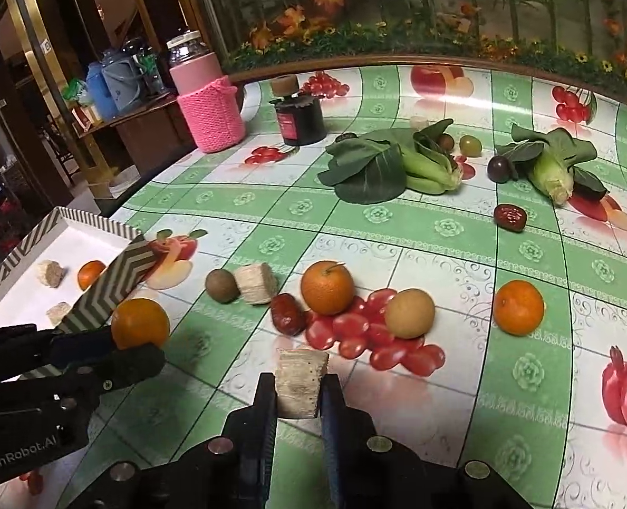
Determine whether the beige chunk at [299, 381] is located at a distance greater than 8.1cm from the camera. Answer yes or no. Yes
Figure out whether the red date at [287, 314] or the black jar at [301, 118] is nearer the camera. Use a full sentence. When the black jar at [301, 118] and the red date at [287, 314] are compared by distance to the camera, the closer is the red date.
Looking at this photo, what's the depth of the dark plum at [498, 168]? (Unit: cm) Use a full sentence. Measured from the camera, the dark plum at [498, 168] is 26.5cm away.
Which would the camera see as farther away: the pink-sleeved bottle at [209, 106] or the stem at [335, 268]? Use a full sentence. As for the pink-sleeved bottle at [209, 106] and the stem at [335, 268], the farther away is the pink-sleeved bottle.
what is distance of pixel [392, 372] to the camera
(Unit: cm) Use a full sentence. From the viewpoint of this photo, pixel [392, 372] is 15.8cm away.
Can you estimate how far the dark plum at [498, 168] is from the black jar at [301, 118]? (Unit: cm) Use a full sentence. The real-world distance between the black jar at [301, 118] and the dark plum at [498, 168] is approximately 23.1cm.
